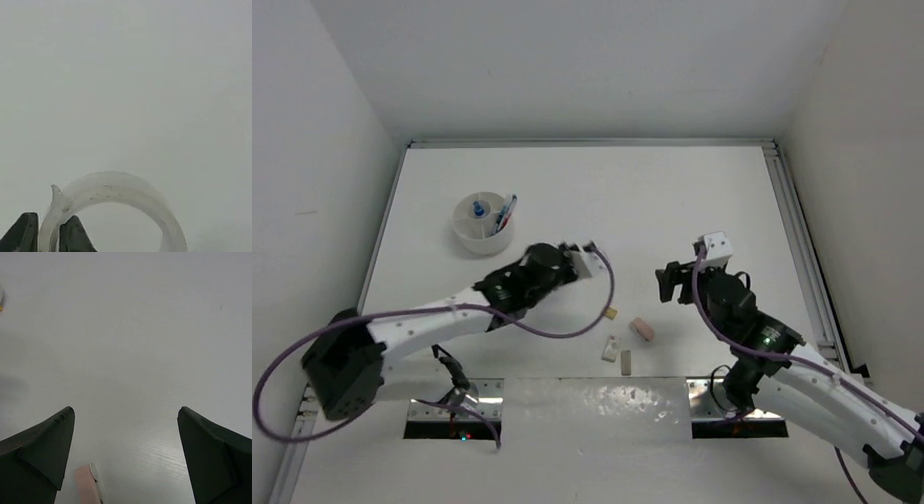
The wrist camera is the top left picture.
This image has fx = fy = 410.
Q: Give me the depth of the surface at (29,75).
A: approximately 35.5 centimeters
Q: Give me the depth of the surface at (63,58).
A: approximately 34.0 centimeters
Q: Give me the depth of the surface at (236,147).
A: approximately 26.2 centimeters
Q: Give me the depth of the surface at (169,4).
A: approximately 30.4 centimeters
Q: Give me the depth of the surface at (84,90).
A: approximately 32.4 centimeters
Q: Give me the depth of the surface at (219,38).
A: approximately 28.2 centimeters
